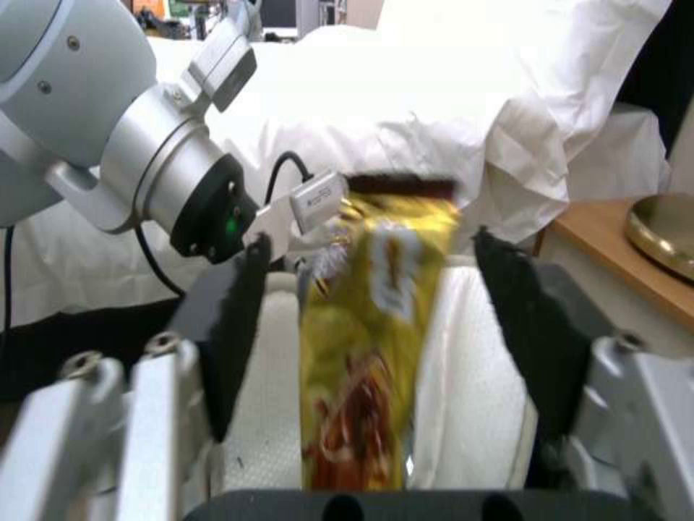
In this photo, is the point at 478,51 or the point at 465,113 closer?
the point at 465,113

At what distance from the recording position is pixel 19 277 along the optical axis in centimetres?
48.1

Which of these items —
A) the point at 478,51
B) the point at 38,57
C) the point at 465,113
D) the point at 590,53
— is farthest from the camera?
the point at 478,51

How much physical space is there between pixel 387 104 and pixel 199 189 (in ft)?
1.280

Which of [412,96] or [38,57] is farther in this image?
[412,96]

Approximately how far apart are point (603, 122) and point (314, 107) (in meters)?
0.522

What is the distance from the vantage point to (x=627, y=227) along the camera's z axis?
0.507m

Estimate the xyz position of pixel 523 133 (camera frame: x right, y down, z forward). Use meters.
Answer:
(0.250, -0.137, 0.498)

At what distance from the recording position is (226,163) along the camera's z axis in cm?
26.0

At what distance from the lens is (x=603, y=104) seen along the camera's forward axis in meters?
0.642

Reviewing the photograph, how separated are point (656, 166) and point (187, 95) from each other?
87.1 cm

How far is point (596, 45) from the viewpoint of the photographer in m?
0.648

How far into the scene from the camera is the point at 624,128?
27.05 inches

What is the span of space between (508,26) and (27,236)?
914 mm

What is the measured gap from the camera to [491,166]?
497mm

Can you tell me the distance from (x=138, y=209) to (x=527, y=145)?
1.613 ft

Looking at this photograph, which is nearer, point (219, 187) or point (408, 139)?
point (219, 187)

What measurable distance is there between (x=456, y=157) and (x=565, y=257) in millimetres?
229

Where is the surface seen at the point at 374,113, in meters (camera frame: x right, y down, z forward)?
(0.042, -0.178, 0.563)

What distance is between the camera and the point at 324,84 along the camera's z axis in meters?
0.680

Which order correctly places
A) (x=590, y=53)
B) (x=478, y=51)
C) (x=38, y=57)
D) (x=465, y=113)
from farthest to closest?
(x=478, y=51) > (x=590, y=53) > (x=465, y=113) > (x=38, y=57)

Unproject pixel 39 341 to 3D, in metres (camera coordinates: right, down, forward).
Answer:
(-0.487, 0.095, 0.548)

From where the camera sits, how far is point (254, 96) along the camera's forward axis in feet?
1.866
